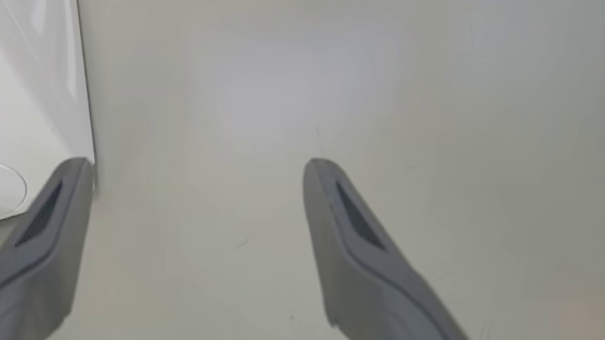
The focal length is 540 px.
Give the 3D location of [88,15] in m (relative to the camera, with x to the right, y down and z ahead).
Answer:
(-0.292, -0.210, 0.687)

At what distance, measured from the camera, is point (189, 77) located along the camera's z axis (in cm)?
61.0

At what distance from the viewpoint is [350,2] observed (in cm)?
66.5

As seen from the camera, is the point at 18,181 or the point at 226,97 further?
the point at 226,97

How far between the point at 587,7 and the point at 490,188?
0.270 metres

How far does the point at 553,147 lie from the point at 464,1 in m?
0.211

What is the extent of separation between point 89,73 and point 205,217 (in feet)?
0.845

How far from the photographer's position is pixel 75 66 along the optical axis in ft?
1.781

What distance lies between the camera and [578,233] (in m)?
0.494

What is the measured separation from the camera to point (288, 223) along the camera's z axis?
50.6cm

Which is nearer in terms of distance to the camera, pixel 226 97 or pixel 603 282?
pixel 603 282

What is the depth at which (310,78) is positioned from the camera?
60.0cm

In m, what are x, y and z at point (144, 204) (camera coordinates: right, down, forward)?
(-0.153, 0.035, 0.520)

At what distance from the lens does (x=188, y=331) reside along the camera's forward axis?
0.454m

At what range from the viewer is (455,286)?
473 millimetres

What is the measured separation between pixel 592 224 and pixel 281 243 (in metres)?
0.248

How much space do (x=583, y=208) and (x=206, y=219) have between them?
1.031ft

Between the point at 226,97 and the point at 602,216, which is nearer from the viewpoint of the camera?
the point at 602,216

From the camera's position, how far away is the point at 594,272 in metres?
0.478

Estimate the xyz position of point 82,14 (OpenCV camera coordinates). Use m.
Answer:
(-0.300, -0.213, 0.688)

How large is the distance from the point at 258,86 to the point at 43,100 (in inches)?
10.08
